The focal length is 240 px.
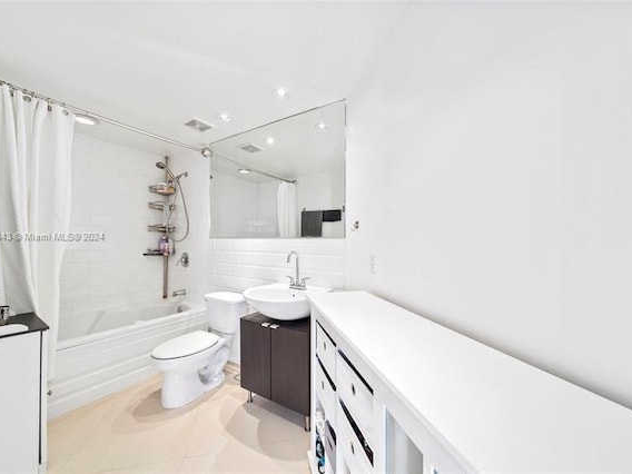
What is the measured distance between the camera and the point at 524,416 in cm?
42

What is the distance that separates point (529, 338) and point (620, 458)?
0.32 meters

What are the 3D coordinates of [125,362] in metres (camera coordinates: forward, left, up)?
(2.00, 1.59, -1.04)

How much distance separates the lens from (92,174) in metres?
2.47

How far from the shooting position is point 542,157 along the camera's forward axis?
60cm

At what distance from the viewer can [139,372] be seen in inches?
81.9

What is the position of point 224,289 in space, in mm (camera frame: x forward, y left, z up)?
(2551, 975, -561)

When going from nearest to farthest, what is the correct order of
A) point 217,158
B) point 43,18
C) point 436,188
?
1. point 436,188
2. point 43,18
3. point 217,158

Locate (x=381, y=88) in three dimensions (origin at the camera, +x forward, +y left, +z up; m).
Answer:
(1.33, -0.36, 0.83)

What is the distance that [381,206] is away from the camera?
1.33m

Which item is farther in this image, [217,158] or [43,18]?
[217,158]

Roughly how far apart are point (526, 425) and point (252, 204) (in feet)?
7.71

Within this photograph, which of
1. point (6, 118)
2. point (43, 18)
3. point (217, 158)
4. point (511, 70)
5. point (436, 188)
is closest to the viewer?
point (511, 70)

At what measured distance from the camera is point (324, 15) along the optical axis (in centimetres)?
114

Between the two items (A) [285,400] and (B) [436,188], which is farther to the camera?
(A) [285,400]

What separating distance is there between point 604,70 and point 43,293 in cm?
275

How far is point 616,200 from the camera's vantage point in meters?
0.47

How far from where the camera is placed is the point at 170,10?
1.12 meters

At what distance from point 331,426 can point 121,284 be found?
2775mm

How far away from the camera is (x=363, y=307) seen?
1112 mm

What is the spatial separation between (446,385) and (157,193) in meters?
3.39

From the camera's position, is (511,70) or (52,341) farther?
(52,341)

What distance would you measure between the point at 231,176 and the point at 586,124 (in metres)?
2.61
